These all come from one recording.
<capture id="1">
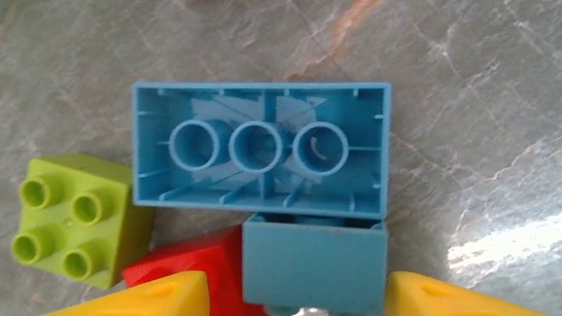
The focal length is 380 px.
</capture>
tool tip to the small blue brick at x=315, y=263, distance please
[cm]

Roughly 1.3 cm

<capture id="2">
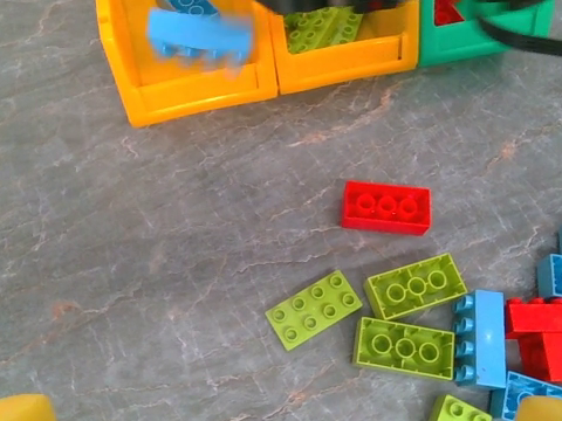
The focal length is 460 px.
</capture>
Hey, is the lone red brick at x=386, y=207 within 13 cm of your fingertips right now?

Nope

